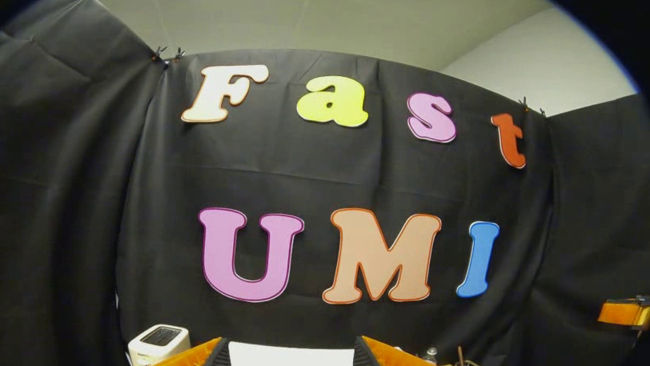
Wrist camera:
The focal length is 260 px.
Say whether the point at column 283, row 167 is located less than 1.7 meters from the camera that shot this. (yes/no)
Yes
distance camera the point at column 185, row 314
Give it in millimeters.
Looks like 593 millimeters.
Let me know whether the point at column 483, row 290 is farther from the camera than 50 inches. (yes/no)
No
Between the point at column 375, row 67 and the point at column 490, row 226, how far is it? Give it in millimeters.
About 753 millimeters.
